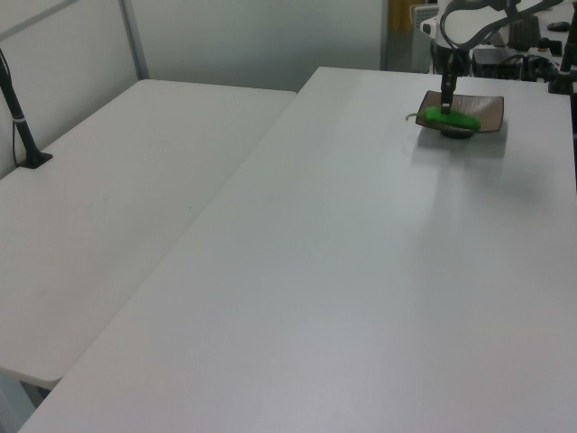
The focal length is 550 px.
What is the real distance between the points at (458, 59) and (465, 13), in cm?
20.7
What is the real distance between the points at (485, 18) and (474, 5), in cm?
3.3
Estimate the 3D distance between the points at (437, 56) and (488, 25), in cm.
23.9
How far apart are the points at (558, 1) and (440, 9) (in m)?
0.295
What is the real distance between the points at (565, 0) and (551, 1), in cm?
2.5
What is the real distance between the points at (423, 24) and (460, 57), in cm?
12.1
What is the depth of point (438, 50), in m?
1.286
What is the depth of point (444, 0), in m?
1.187
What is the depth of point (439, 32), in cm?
124.5
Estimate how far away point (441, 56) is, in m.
1.286
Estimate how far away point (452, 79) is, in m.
1.307
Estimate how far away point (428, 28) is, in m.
1.289
